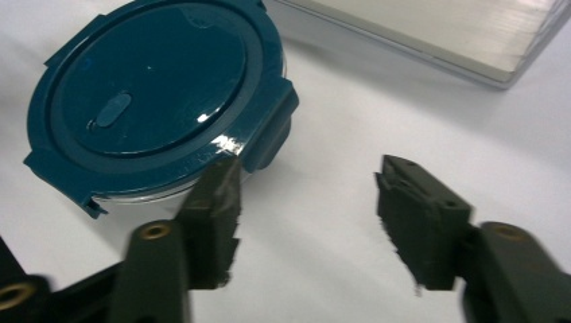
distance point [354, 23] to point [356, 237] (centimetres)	17.2
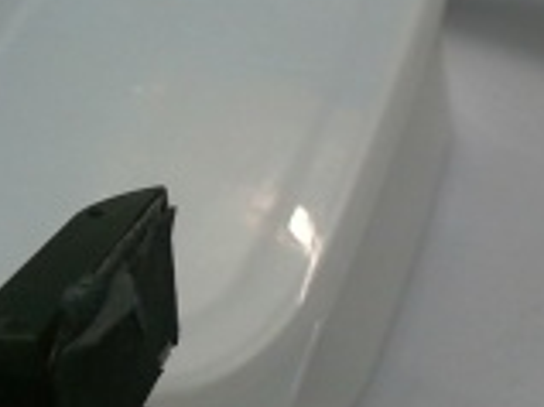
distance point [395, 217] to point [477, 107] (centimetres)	4.4
